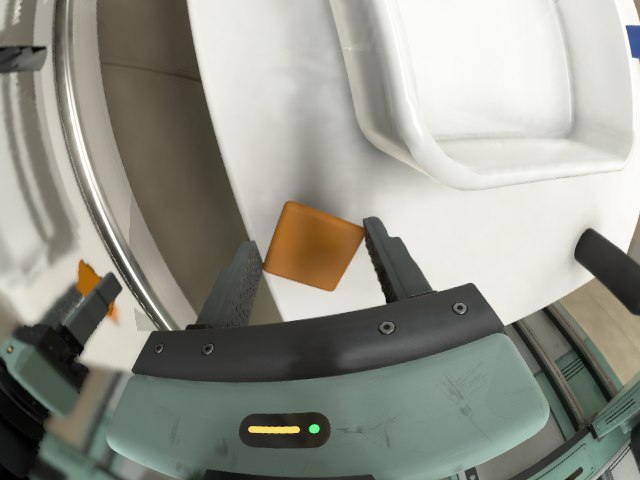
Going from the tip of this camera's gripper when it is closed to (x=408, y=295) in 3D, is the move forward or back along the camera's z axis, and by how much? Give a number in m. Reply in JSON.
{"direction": "back", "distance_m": 0.072}

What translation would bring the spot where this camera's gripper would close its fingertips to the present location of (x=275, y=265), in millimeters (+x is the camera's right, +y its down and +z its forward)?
(-22, 14, -2)

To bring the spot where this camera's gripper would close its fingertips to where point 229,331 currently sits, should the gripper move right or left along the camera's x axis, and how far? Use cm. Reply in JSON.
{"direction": "left", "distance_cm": 2.1}

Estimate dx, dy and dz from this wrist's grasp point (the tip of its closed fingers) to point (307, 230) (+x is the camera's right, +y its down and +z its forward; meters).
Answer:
(-0.001, -0.007, -0.013)

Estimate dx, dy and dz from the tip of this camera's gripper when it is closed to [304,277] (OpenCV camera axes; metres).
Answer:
(-0.004, 0.022, 0.003)

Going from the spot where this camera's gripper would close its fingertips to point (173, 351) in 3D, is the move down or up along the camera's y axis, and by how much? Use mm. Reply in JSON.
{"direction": "down", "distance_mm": 33}

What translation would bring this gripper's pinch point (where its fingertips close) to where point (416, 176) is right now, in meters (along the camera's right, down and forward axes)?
(0.079, -0.050, 0.016)

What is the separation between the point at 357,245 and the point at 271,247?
0.171ft

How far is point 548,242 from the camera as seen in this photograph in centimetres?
20.3

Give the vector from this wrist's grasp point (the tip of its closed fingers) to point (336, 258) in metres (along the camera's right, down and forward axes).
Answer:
(0.016, 0.010, -0.003)

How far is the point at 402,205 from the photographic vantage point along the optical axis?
18.0cm

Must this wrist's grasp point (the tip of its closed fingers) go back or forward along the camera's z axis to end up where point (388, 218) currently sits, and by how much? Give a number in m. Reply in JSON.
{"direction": "forward", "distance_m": 0.032}

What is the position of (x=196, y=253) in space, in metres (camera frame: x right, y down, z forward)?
(-0.143, 0.016, 0.257)

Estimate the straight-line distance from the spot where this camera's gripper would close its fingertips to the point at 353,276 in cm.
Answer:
7.4

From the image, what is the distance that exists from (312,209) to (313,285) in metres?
0.05

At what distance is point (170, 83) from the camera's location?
219 mm

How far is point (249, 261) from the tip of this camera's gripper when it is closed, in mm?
41

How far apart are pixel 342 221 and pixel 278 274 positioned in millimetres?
53

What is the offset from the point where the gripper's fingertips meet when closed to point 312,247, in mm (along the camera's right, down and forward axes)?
(1, 3, -8)

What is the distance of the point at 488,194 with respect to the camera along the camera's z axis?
176 mm
